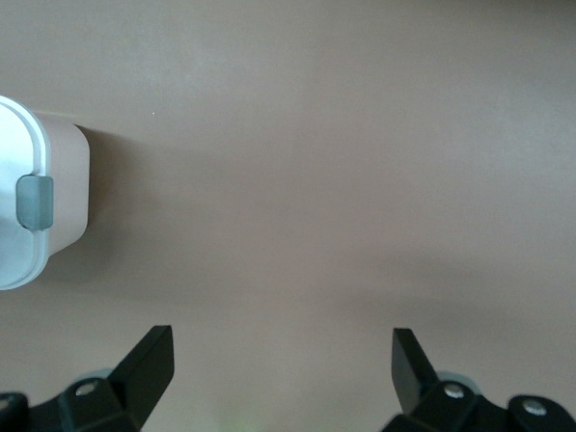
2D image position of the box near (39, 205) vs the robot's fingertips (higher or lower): Higher.
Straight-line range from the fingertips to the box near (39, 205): 411 millimeters.
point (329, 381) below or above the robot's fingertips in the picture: Below.
